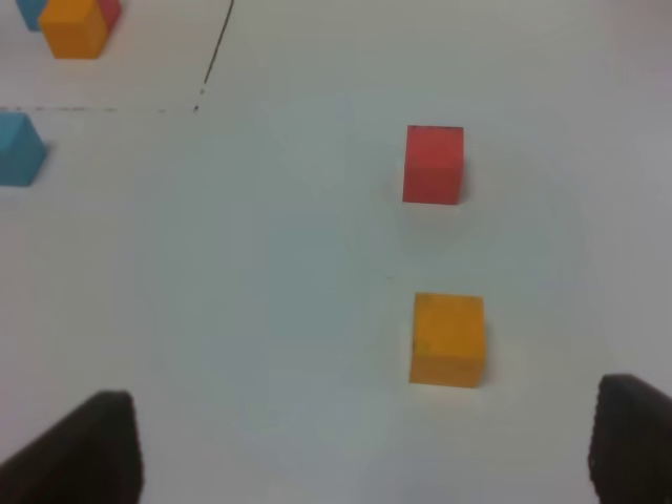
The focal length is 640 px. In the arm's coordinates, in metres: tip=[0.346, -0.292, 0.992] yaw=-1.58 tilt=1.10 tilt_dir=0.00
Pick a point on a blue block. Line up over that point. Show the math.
Blue block: at (22, 147)
Spot straight below the gripper: below the picture
Offset right in the picture ≈ -0.227 m
Offset up in the picture ≈ 0.317 m
Picture right, in the arm's axes = (cos(yaw), sin(yaw)) = (cos(-1.58), sin(-1.58)) = (-0.009, -1.000)
Picture up, in the arm's axes = (-sin(yaw), cos(yaw)) = (1.000, -0.009)
Move = offset right * picture right + offset up * picture up = -0.227 * (-0.009, -1.000) + 0.317 * (1.000, -0.009) = (0.319, 0.224) m
Target = tip + move = (0.346, -0.292) + (0.319, 0.224) = (0.665, -0.068) m
Distance to move = sqrt(0.319^2 + 0.224^2) = 0.390 m
Lined up before moving (within 0.02 m)? 0.390 >= 0.02, so no
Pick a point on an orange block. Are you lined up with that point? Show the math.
Orange block: at (448, 324)
Spot straight below the gripper: below the picture
Offset right in the picture ≈ 0.066 m
Offset up in the picture ≈ 0.147 m
Picture right, in the arm's axes = (cos(yaw), sin(yaw)) = (cos(-1.58), sin(-1.58)) = (-0.009, -1.000)
Picture up, in the arm's axes = (-sin(yaw), cos(yaw)) = (1.000, -0.009)
Move = offset right * picture right + offset up * picture up = 0.066 * (-0.009, -1.000) + 0.147 * (1.000, -0.009) = (0.146, -0.067) m
Target = tip + move = (0.346, -0.292) + (0.146, -0.067) = (0.492, -0.359) m
Distance to move = sqrt(0.146^2 + (-0.067)^2) = 0.161 m
Lined up (within 0.02 m)? 0.161 >= 0.02, so no
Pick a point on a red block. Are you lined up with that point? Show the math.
Red block: at (435, 147)
Spot straight below the gripper: below the picture
Offset right in the picture ≈ 0.073 m
Offset up in the picture ≈ 0.288 m
Picture right, in the arm's axes = (cos(yaw), sin(yaw)) = (cos(-1.58), sin(-1.58)) = (-0.009, -1.000)
Picture up, in the arm's axes = (-sin(yaw), cos(yaw)) = (1.000, -0.009)
Move = offset right * picture right + offset up * picture up = 0.073 * (-0.009, -1.000) + 0.288 * (1.000, -0.009) = (0.287, -0.076) m
Target = tip + move = (0.346, -0.292) + (0.287, -0.076) = (0.633, -0.368) m
Distance to move = sqrt(0.287^2 + (-0.076)^2) = 0.297 m
Lined up (within 0.02 m)? 0.297 >= 0.02, so no
